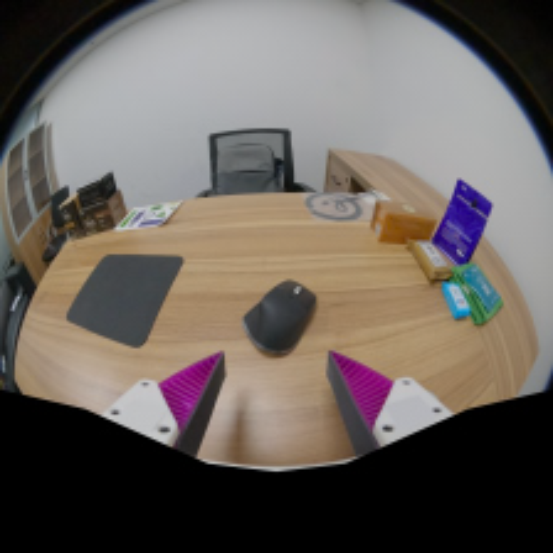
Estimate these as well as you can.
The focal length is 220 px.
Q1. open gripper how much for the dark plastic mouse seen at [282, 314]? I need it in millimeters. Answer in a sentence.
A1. Width-wise, the dark plastic mouse seen at [282, 314] comes in at 70 mm.

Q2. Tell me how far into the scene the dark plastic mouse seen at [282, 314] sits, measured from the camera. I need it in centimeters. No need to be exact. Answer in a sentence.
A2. Measured from the camera, the dark plastic mouse seen at [282, 314] is 26 cm away.

